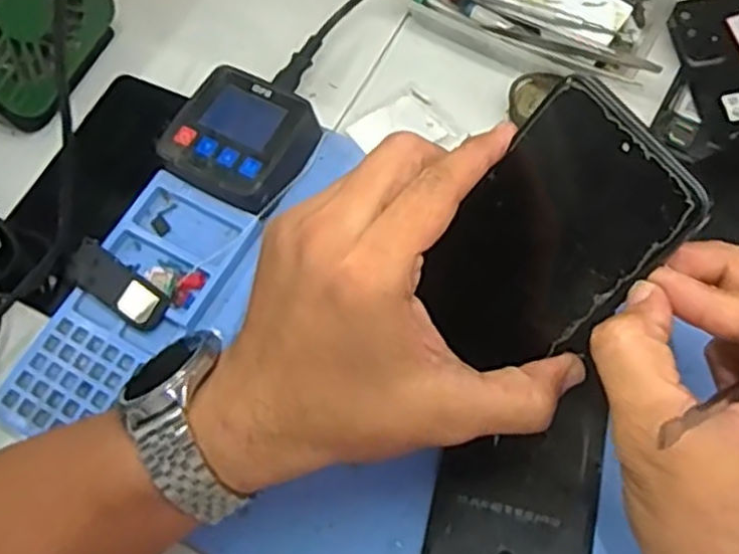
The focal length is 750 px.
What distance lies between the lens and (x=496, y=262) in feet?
1.109

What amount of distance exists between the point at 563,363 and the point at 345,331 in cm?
9.2

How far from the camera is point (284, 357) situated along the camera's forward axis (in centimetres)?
28.6

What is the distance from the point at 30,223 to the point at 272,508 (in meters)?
0.225

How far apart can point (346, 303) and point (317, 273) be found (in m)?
0.016

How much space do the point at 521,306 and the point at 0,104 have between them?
1.046 ft

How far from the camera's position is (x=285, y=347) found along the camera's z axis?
28.6 centimetres

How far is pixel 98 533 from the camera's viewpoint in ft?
1.059

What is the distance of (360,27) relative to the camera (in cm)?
47.0

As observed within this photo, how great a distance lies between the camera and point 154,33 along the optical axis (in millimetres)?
494

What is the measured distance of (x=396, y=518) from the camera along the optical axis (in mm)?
375

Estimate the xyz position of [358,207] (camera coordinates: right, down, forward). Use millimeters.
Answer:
(-3, -28, 281)

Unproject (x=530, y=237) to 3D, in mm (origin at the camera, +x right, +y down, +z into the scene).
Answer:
(75, -20, 342)

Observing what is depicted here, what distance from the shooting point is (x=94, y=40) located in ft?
1.553

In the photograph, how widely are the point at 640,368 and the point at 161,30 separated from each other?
0.388m

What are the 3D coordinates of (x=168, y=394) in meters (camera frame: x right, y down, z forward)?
(-0.078, 0.043, 0.313)

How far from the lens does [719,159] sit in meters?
0.406
